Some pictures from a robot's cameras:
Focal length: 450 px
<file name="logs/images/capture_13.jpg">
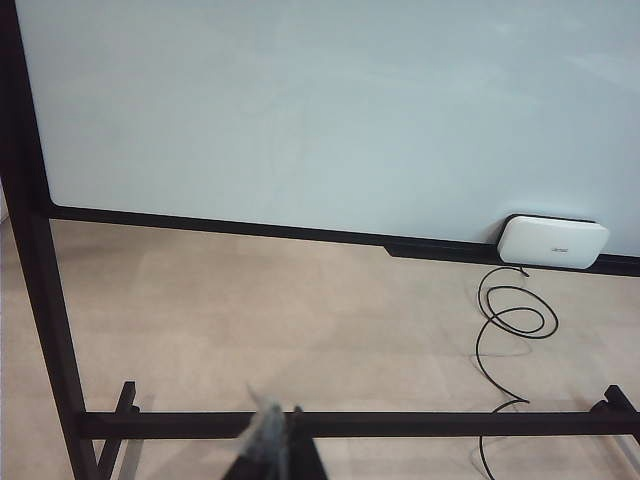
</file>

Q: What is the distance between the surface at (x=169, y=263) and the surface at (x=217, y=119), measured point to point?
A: 118.1 cm
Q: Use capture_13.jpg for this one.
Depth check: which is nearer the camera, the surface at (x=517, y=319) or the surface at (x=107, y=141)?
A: The surface at (x=107, y=141)
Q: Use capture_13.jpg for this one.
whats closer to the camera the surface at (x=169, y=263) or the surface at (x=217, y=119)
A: The surface at (x=217, y=119)
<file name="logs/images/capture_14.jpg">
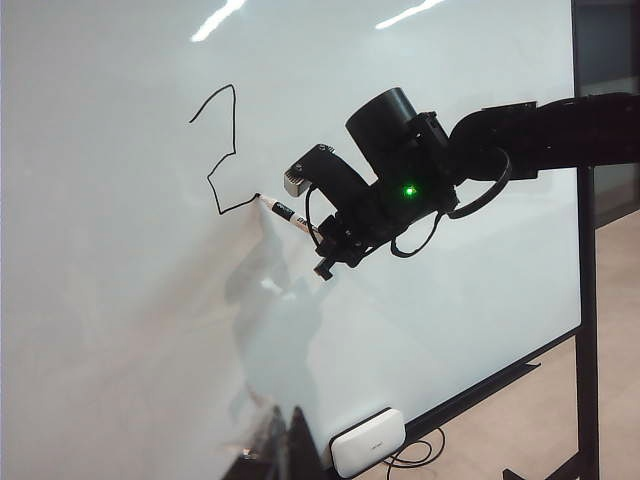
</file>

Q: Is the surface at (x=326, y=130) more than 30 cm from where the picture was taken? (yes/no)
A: Yes
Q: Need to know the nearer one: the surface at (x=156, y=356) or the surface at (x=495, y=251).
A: The surface at (x=156, y=356)
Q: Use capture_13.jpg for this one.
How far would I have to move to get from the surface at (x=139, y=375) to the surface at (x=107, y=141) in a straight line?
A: 86.1 cm
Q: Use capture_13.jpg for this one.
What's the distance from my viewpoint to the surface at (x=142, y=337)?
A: 125.5 cm
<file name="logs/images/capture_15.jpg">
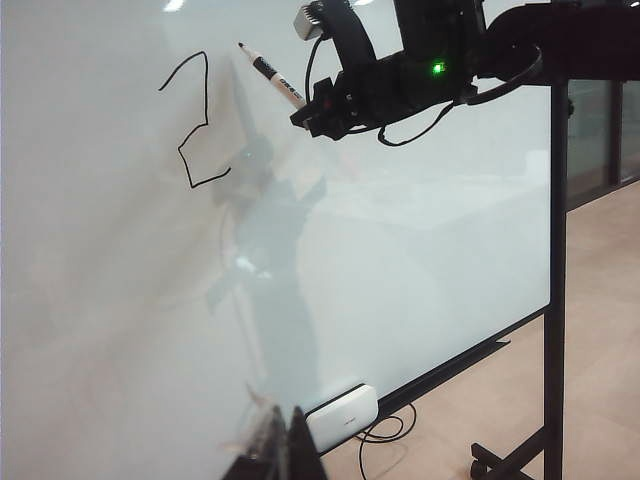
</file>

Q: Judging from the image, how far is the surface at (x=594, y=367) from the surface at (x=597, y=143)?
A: 244.5 cm
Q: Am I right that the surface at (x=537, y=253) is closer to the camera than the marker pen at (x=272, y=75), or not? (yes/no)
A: No
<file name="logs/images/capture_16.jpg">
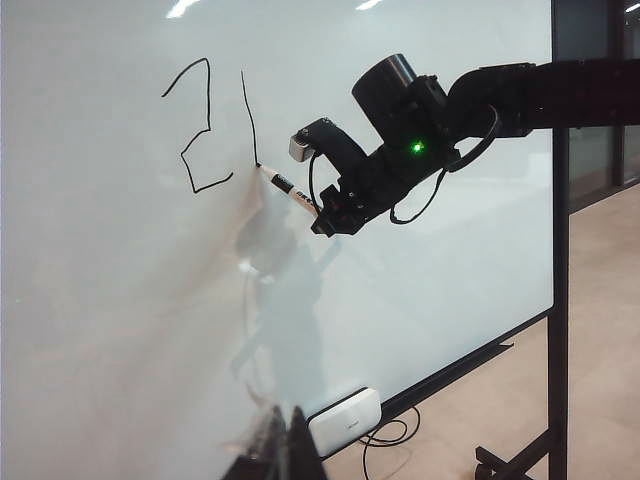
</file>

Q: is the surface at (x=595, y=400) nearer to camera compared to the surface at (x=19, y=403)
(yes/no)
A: No
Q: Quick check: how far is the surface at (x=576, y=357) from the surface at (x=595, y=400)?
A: 29.0 cm
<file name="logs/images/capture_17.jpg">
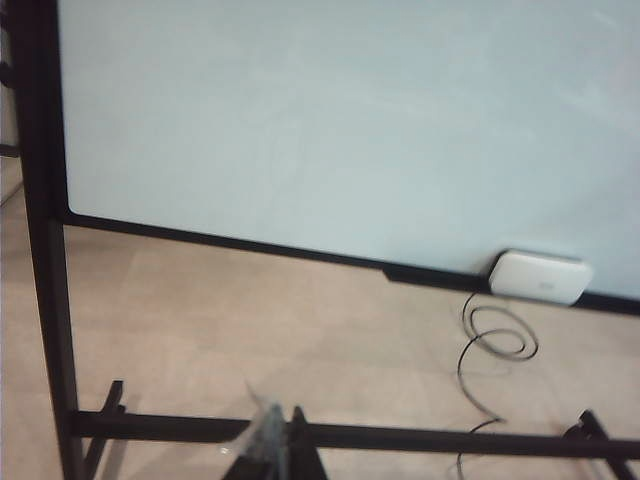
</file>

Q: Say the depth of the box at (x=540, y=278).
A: 58.0 cm
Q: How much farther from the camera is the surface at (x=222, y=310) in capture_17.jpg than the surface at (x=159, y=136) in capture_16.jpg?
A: 91.4 cm
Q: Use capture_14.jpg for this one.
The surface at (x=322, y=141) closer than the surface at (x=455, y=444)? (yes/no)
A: Yes
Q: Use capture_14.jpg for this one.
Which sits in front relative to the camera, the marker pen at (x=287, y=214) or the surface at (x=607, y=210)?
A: The marker pen at (x=287, y=214)
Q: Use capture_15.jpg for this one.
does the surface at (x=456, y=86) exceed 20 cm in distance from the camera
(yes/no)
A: Yes
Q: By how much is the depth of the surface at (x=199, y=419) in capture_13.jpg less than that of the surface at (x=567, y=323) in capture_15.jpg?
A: 147.4 cm
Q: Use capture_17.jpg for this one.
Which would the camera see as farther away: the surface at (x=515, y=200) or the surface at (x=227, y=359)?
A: The surface at (x=227, y=359)
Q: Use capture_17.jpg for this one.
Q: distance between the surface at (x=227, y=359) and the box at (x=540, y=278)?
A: 92.6 cm
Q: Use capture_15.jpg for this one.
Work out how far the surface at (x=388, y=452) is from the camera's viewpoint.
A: 157.9 cm
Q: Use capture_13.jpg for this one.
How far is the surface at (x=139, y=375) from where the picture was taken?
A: 115.2 cm
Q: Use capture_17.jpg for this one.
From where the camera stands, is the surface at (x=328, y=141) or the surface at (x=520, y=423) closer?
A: The surface at (x=328, y=141)
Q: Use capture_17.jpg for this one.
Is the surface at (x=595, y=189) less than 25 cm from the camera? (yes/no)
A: No
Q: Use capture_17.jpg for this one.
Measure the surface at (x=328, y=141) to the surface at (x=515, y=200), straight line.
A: 24.0 cm
